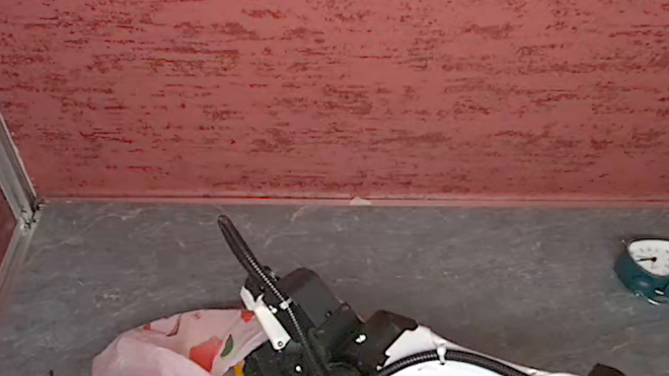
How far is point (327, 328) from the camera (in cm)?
73.4
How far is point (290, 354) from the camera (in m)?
0.814
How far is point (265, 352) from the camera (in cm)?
82.9
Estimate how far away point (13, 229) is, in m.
1.272
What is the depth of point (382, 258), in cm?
116.9
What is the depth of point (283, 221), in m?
1.218
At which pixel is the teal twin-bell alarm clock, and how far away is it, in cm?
(639, 260), 110.5 cm
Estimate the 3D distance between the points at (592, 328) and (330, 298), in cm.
51.6
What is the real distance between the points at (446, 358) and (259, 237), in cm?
61.4
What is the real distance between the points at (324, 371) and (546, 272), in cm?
57.0
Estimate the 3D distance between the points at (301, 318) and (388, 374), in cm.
11.5
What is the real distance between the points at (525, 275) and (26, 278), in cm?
78.1
